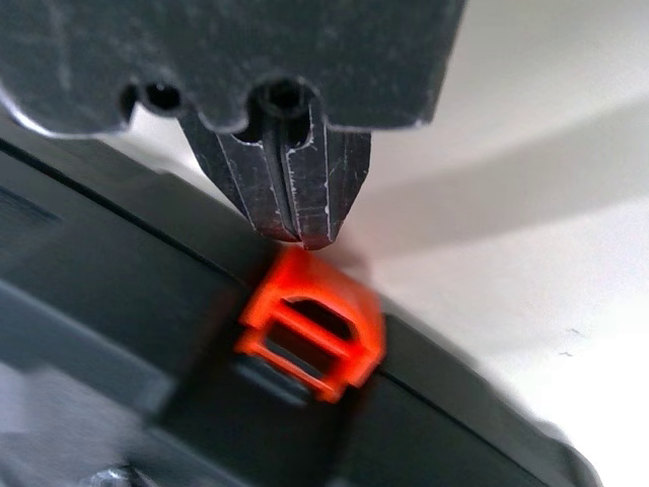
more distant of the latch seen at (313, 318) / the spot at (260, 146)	latch seen at (313, 318)
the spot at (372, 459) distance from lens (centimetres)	7.4
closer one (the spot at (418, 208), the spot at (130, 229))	spot at (130, 229)
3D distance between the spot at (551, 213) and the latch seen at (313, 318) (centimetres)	6.1
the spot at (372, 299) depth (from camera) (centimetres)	9.5
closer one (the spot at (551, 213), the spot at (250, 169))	spot at (250, 169)
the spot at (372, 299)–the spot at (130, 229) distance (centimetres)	5.5
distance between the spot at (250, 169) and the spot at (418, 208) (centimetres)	5.1
